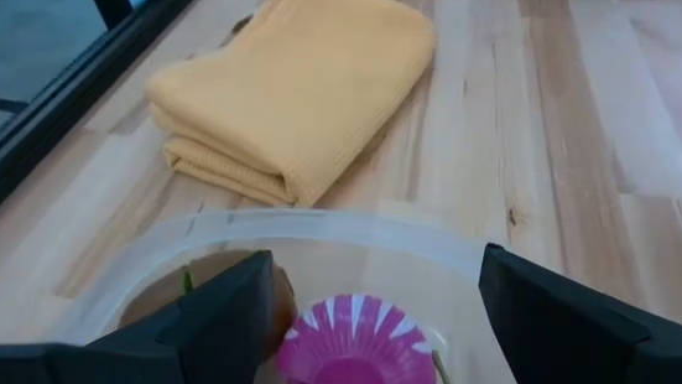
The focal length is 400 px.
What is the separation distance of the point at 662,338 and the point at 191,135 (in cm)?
24.1

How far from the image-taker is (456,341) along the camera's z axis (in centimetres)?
18.3

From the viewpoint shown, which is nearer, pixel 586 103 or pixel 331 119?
pixel 331 119

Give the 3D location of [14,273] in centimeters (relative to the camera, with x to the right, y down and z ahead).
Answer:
(-18.5, 4.6, 22.2)

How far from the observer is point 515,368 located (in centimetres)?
8.8

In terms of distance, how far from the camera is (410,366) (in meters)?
0.132

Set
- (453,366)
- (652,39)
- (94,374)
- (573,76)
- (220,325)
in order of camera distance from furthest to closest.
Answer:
(652,39) > (573,76) > (453,366) > (220,325) > (94,374)

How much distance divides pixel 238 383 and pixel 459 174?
19.8cm

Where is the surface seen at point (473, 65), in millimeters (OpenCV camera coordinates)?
(105, -101, 319)

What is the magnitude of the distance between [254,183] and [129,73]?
0.203 m

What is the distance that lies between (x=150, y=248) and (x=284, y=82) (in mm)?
133

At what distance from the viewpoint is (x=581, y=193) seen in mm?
232

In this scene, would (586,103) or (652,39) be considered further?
(652,39)

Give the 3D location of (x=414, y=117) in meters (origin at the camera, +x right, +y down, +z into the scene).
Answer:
(0.051, -0.053, 0.284)

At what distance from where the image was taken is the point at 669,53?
0.313m

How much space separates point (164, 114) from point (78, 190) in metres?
0.077

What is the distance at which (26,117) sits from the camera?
0.294 m

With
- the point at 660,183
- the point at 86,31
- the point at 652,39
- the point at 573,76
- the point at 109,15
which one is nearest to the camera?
the point at 660,183

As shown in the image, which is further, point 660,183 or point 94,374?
point 660,183

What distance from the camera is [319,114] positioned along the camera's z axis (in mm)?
245

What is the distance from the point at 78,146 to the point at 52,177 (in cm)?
3.1

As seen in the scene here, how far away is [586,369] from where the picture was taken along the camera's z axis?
66 millimetres

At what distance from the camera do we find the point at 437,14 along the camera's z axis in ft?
1.232
